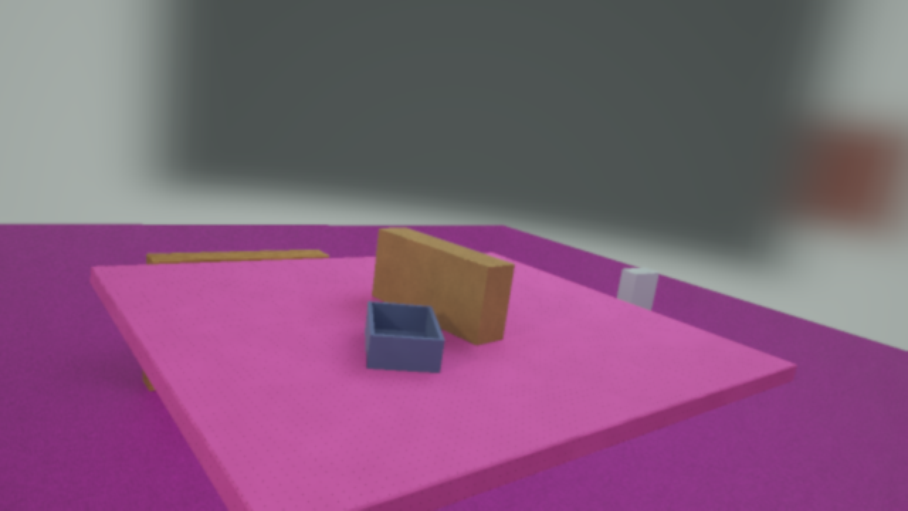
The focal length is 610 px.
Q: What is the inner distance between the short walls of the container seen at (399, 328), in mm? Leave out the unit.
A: 127
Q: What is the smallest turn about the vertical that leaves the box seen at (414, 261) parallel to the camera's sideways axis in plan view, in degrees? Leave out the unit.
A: 46
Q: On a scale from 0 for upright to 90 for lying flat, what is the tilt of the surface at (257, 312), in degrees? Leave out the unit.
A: 90
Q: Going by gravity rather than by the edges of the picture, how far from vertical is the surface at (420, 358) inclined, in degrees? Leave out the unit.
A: 0
